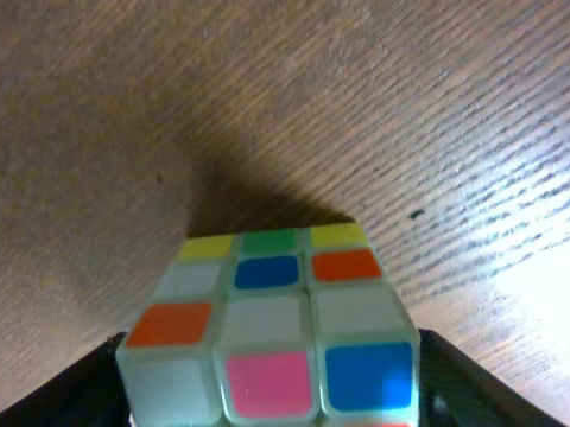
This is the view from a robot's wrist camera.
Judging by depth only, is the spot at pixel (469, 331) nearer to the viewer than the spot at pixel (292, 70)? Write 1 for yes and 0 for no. 0
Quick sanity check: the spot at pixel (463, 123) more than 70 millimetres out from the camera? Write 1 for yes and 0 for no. 1
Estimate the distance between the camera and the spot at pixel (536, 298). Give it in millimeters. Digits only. 129
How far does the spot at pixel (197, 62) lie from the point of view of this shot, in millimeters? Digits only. 104
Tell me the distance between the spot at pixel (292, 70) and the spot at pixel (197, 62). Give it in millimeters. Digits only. 26
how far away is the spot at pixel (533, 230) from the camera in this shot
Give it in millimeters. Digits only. 121
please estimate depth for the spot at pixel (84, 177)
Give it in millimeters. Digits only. 116
